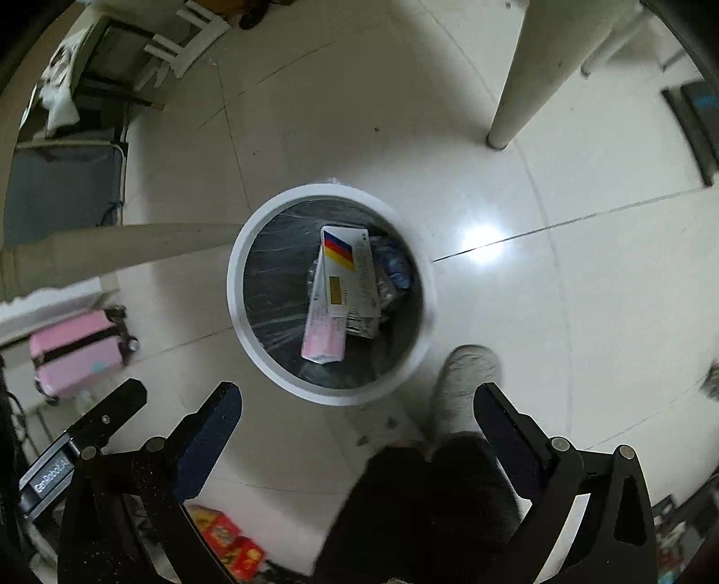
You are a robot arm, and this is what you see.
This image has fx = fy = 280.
- the surface at x=283, y=203 range from camera (centimeters): 24.9
- the surface at x=360, y=86 depth (centimeters): 40.3
- the surface at x=588, y=336 / the surface at x=166, y=384 distance (centimeters): 112.5
- the surface at x=437, y=400 camera range (centimeters): 47.5
- the surface at x=458, y=381 compared to the surface at x=166, y=384, nearer: surface at x=458, y=381
